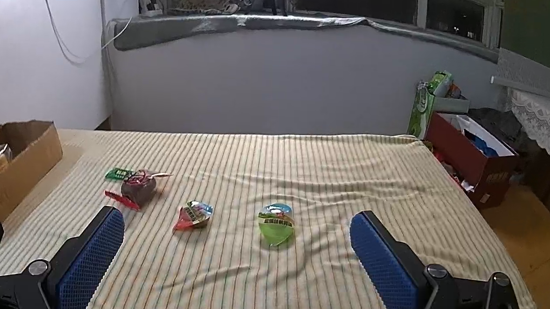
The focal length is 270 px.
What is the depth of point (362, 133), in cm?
90.6
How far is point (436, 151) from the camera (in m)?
0.714
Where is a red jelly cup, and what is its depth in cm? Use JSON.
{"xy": [195, 215], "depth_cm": 27.9}
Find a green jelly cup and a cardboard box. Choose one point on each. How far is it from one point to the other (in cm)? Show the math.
Green jelly cup: at (276, 226), depth: about 26.5 cm
Cardboard box: at (29, 158), depth: about 31.4 cm
Gap in the image plane: about 34.4 cm
Depth gap = 31.4 - 26.5 = 4.9 cm
Straight-line distance = sqrt(gap in the image plane^2 + depth gap^2) = sqrt(34.4^2 + 4.9^2) = 34.7 cm
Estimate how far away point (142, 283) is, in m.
0.211
